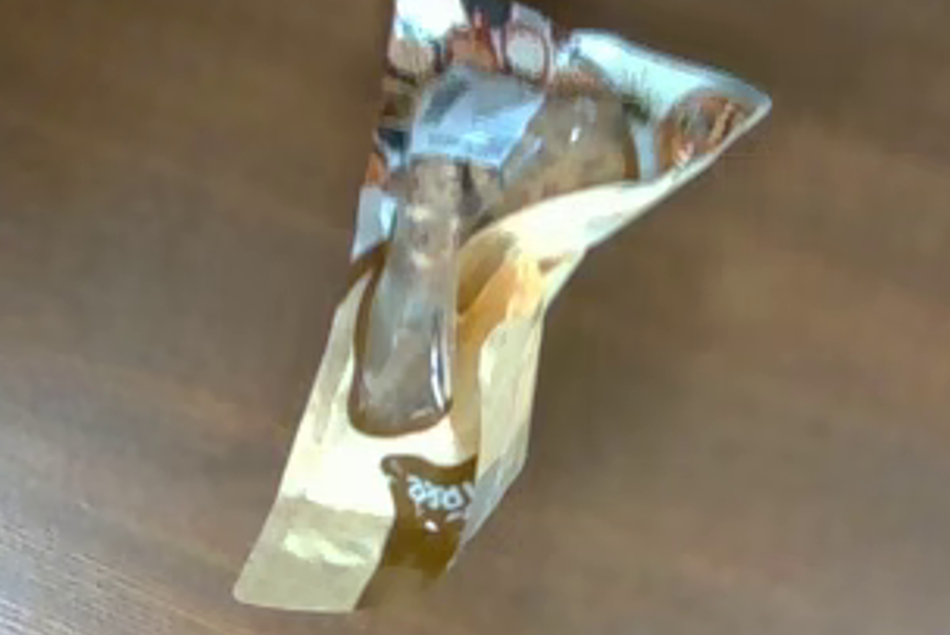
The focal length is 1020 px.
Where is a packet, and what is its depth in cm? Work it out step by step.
Pixel: (551, 126)
Edges: (441, 570), (585, 32)
Apparent span = √((585 − 441)² + (570 − 32)²) = 557 px
Actual span ≈ 17.8 cm
Depth = focal length × actual span / apparent span = 1020 × 17.8 / 557 = 32.6 cm
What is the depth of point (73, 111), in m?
0.382
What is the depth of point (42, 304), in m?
0.379
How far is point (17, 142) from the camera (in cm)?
38.3
